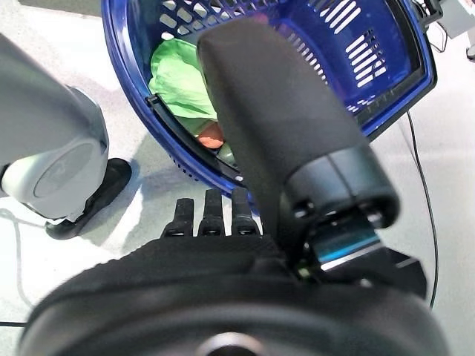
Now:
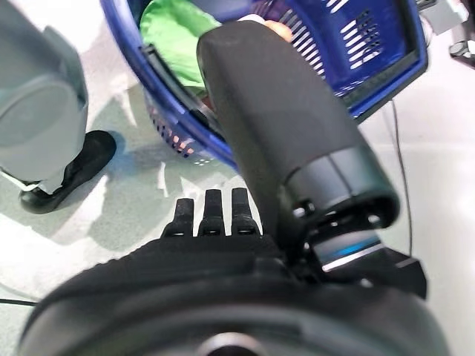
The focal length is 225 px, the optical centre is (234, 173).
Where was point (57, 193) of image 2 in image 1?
[79, 220]
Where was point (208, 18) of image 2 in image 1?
hidden
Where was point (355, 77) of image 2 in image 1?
[362, 96]
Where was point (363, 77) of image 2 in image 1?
[370, 96]
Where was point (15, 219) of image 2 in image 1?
[42, 245]
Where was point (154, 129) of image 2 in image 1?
[167, 155]
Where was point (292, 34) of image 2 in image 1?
hidden
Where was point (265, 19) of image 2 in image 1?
hidden
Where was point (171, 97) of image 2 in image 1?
[176, 141]
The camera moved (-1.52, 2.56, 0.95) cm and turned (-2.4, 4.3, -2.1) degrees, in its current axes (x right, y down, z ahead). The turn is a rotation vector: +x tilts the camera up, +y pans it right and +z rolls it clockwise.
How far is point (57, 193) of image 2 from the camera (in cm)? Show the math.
In image 1: (79, 220)
Lens distortion: small
Without the rotation = (79, 220) rotated by (2.4, -4.3, 2.1) degrees = (52, 206)
Shift in y = 206 − 193 = 13 px
Pixels from centre = 206 − 173 = 33 px
Depth = (focal length × move down − pixels from centre × move ahead) ÷ shift = (225 × 2.56 − 33 × 0.95) ÷ 13 = (576 − 31.35) ÷ 13 = 544.65 ÷ 13 = 41.9 cm
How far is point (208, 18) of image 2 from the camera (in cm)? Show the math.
In image 1: hidden, so can't triangulate
Estimated depth ≈ 31.9 cm
